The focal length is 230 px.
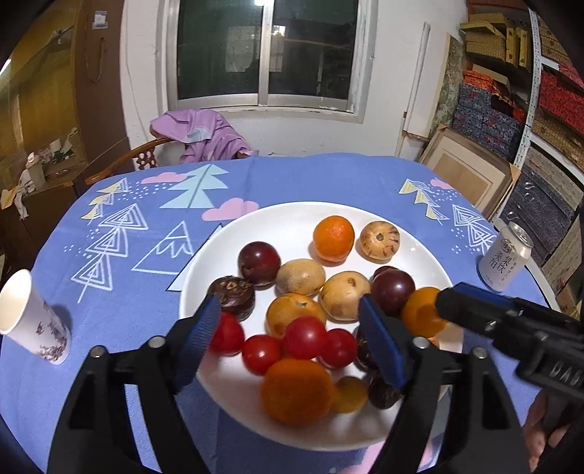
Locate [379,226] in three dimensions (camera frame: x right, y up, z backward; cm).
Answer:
(10.2, 1.5, -23.8)

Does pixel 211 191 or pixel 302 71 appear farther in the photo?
pixel 302 71

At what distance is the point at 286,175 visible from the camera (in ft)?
1.273

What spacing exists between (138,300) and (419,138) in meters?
1.609

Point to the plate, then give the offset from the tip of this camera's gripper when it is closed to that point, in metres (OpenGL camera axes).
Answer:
[256,219], offset (-0.036, 0.058, -0.118)

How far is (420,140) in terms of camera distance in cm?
122.7

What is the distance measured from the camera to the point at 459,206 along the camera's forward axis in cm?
37.3

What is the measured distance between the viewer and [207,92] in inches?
41.35

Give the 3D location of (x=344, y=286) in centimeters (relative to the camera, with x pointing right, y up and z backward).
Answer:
(4.5, -3.7, -17.4)

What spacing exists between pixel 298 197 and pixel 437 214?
0.262 meters

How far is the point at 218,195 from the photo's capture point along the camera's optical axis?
33.2 centimetres

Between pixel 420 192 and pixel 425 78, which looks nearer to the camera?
pixel 420 192

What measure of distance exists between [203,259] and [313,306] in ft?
0.353

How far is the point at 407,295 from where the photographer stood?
0.513 feet

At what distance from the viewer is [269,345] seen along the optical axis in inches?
5.52

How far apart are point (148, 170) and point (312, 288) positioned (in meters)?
0.430

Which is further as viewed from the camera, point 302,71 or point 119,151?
point 302,71

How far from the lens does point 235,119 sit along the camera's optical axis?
1.089 m
